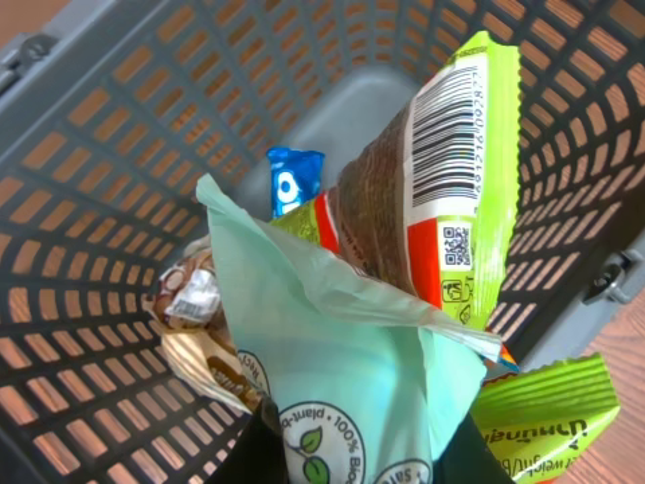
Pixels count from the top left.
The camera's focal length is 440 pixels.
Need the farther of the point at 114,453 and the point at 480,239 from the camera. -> The point at 114,453
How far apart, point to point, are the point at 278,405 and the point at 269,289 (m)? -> 0.019 m
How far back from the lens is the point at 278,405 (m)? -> 0.067 m
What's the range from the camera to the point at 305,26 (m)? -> 0.358 m
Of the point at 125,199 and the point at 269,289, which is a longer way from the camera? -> The point at 125,199
